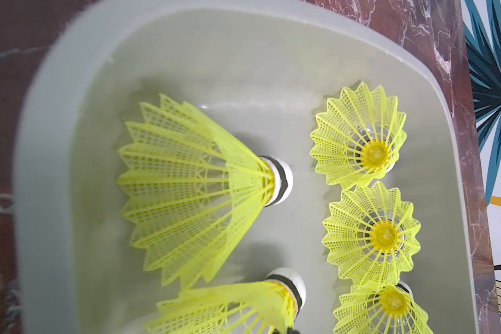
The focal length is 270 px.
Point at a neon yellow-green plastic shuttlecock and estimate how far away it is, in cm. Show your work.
Location: (358, 136)
Endpoints: (317, 122), (398, 150)
Size in the image = sqrt((398 - 317)^2 + (150 - 122)^2) = 86 px
Actual size ≈ 5.8 cm
Distance = focal length * actual size / size in the image = 270 * 5.8 / 86 = 18.2 cm
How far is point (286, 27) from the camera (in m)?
0.108
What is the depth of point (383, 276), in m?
0.182
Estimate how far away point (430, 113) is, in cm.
21.0
